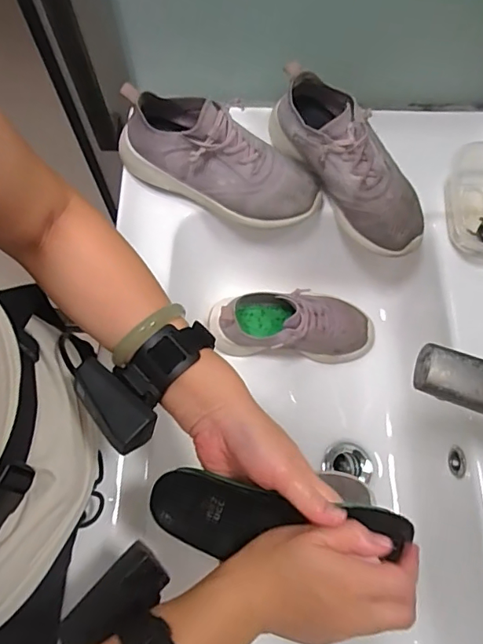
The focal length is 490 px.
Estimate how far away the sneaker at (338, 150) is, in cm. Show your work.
Edge pixels: (286, 71), (423, 234)
Real span across the view ≈ 23.6 cm
Span in pixels = √((423 − 286)² + (234 − 71)²) = 213 px
Distance = focal length × real span ÷ span in pixels = 490 × 23.6 ÷ 213 = 54.3 cm
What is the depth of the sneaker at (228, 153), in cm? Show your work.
Edge pixels: (127, 117), (319, 204)
Real span across the view ≈ 22.9 cm
Span in pixels = √((319 − 127)² + (204 − 117)²) = 211 px
Distance = focal length × real span ÷ span in pixels = 490 × 22.9 ÷ 211 = 53.2 cm
